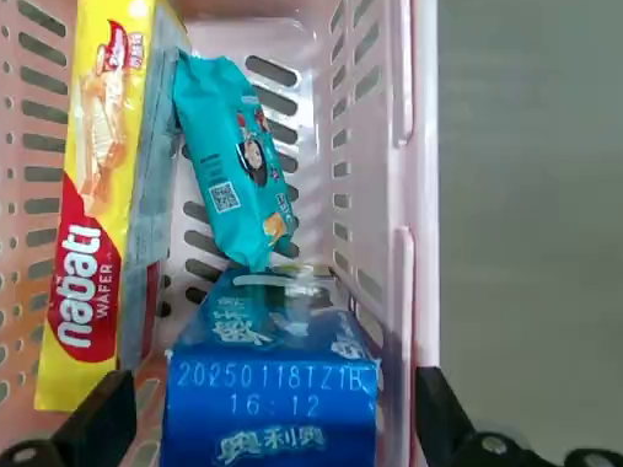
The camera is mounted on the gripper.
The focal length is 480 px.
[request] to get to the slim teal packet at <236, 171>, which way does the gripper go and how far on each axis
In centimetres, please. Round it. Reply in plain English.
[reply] Go 3 cm left, 6 cm up and 11 cm forward.
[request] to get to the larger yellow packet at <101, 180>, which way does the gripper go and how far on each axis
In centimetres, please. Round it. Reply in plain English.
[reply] Go 8 cm left, 6 cm up and 6 cm forward.
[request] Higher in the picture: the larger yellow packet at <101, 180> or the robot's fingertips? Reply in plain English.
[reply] The larger yellow packet at <101, 180> is higher in the picture.
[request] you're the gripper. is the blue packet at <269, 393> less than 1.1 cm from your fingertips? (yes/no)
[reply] No
